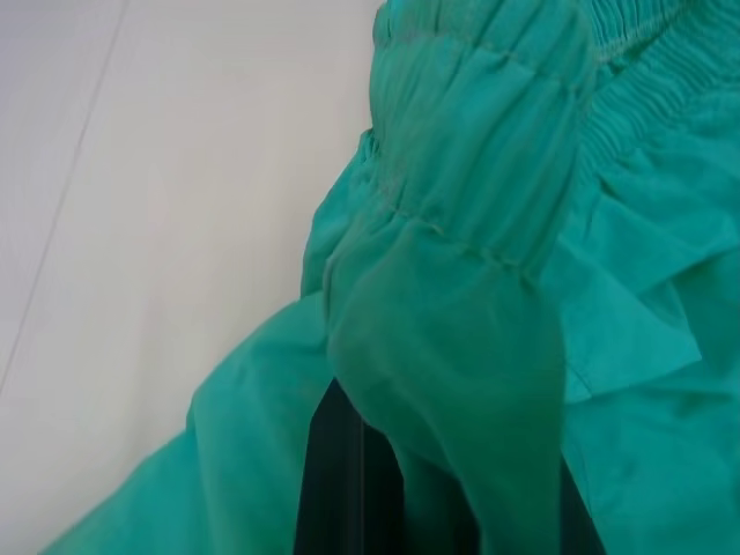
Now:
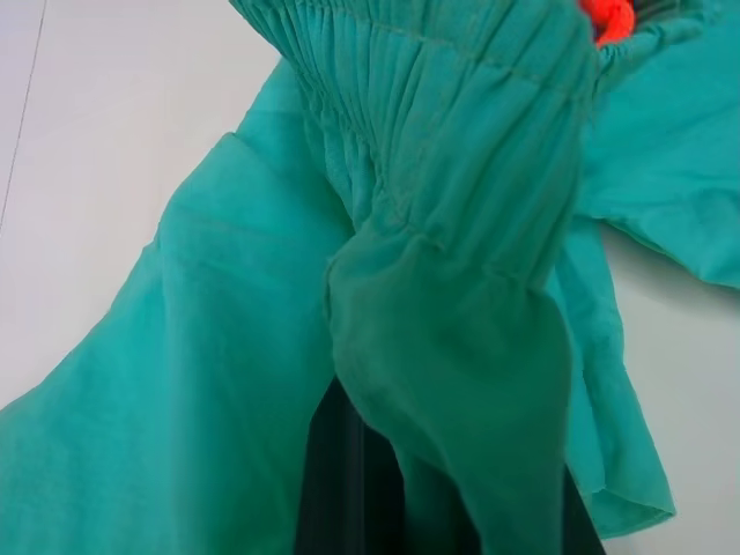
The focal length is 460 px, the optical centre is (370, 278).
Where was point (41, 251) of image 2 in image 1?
[66, 333]
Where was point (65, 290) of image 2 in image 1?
[89, 372]
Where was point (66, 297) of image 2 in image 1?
[89, 379]
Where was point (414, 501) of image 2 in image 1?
on the gripper
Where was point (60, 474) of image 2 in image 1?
out of view
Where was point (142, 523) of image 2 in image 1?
out of view
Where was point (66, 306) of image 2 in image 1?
[89, 388]
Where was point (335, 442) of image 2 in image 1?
on the gripper
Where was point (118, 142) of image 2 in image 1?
[151, 235]
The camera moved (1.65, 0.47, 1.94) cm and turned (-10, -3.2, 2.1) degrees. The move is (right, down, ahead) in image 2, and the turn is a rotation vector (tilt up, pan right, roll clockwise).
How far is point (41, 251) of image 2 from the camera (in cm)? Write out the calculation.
Match in image 1: (66, 333)
Lens distortion: small
Corrected for the turn = (66, 333) rotated by (10, 3.2, -2.1) degrees = (104, 262)
Parallax in x = 104 - 41 = 63 px
Pixels from centre = 104 - 370 = -266 px
Depth = (focal length · move right - pixels from centre · move ahead) / parallax = (460 · 1.65 - (-266) · 1.94) / 63 = (759 - (-516.04)) / 63 = 1275.04 / 63 = 20.2 cm
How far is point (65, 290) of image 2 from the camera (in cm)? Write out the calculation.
Match in image 1: (89, 372)
Lens distortion: small
Corrected for the turn = (89, 372) rotated by (10, 3.2, -2.1) degrees = (131, 298)
Parallax in x = 131 - 65 = 66 px
Pixels from centre = 131 - 370 = -239 px
Depth = (focal length · move right - pixels from centre · move ahead) / parallax = (460 · 1.65 - (-239) · 1.94) / 66 = (759 - (-463.66)) / 66 = 1222.66 / 66 = 18.5 cm
